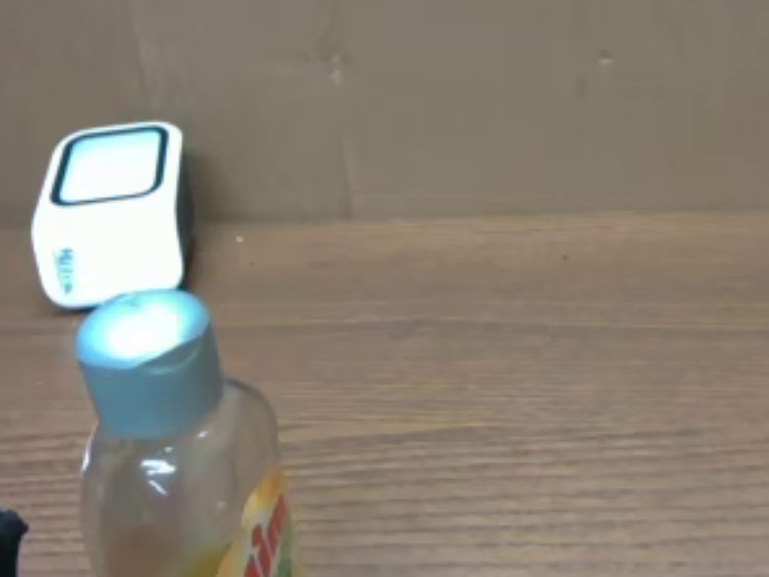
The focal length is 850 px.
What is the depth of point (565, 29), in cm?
58.1
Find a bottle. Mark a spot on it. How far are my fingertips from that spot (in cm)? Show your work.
Where the fingertips would meet: at (458, 547), depth ≈ 9.5 cm
Bottle: at (188, 526), depth ≈ 20.2 cm
Forward = object depth − fingertip depth = 20.2 − 9.5 = 10.7 cm
Right of the fingertips ≈ -6.5 cm
Down from the fingertips ≈ 3.5 cm
Distance = √(forward² + right² + down²) = √(10.7² + (-6.5)² + 3.5²) = 13.0 cm
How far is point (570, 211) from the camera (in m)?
0.640
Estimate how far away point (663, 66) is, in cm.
58.4
